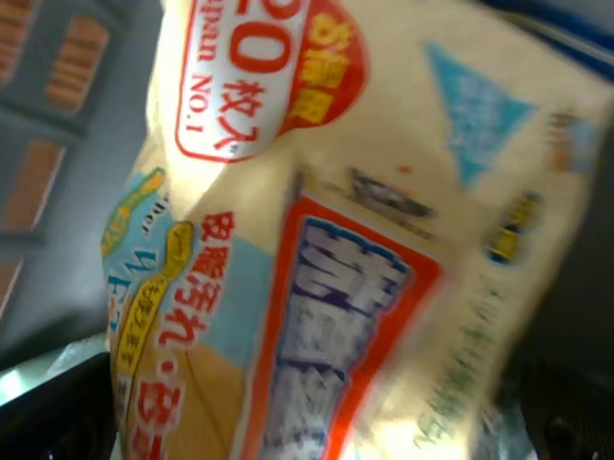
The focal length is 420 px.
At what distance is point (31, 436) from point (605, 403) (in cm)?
9.9

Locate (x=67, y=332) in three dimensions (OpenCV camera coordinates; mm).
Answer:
(-79, 34, 138)

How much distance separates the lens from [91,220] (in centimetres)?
13.8

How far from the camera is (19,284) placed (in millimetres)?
130

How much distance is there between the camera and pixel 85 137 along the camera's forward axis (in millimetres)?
135

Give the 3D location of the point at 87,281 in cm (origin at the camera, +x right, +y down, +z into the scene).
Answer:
(-7.2, 1.7, 13.8)

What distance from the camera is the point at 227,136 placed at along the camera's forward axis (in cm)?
8.5

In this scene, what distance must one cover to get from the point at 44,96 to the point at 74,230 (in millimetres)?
42

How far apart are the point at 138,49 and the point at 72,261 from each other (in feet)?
0.240

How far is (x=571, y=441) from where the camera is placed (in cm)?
7.2

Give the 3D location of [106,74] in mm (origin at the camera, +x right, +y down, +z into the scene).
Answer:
(-64, -50, 134)

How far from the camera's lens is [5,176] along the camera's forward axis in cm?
11.4

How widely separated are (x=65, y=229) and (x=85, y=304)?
2.5 cm

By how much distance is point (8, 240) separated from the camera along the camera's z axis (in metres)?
0.121

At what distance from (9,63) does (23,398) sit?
0.268ft

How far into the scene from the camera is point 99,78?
13.2 centimetres

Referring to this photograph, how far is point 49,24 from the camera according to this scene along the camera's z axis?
11.1cm
